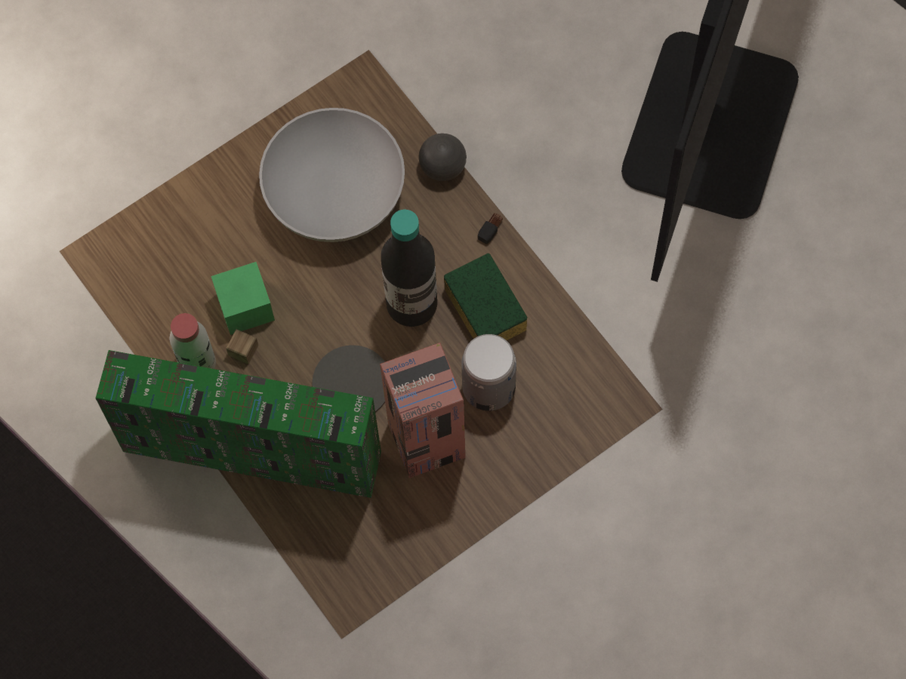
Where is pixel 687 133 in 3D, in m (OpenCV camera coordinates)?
(0.227, -0.200, 2.077)

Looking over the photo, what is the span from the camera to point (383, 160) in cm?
255.3

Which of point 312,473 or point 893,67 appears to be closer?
point 312,473

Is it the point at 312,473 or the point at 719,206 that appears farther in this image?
the point at 719,206

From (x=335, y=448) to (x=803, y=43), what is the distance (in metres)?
0.810

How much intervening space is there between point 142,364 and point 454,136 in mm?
493

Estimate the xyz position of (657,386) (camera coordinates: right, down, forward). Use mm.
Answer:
(236, 54, 2471)

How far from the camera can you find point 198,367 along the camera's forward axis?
90.05 inches

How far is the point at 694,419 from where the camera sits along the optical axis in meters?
2.456

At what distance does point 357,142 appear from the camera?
2.565 metres

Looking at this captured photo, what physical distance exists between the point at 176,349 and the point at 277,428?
20.7 centimetres

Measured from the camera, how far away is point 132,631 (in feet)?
10.852

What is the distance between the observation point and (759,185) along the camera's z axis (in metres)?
2.548

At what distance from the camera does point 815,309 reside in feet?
8.207

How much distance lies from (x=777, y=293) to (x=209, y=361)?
664mm

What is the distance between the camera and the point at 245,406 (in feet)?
7.451

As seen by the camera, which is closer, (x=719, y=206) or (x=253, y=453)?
(x=253, y=453)
